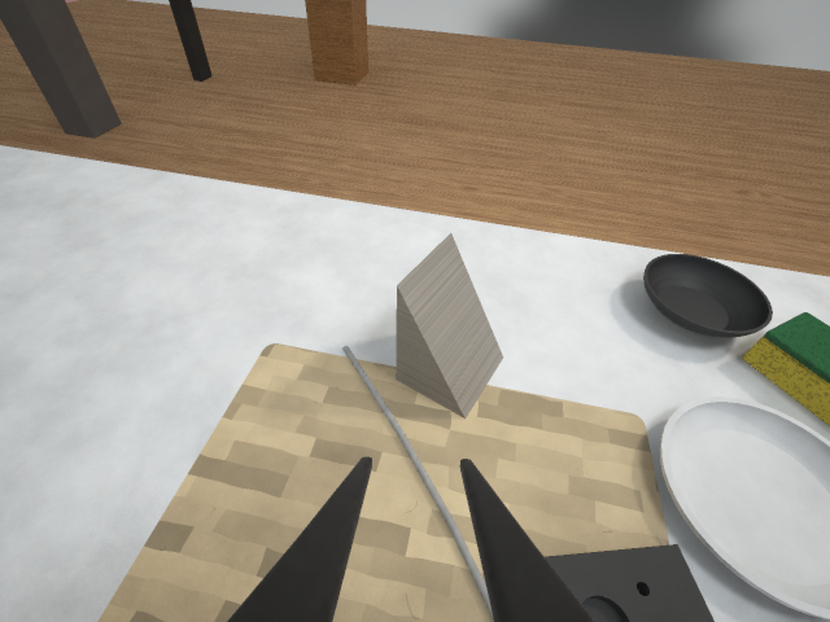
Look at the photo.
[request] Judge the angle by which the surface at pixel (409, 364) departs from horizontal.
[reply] ~90 deg.
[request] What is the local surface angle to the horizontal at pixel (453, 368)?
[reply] ~58 deg.
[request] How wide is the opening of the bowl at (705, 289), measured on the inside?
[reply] ~0.101 m.
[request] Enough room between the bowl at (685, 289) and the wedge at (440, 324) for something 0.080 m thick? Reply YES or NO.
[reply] YES.
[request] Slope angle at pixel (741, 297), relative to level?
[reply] ~49 deg.
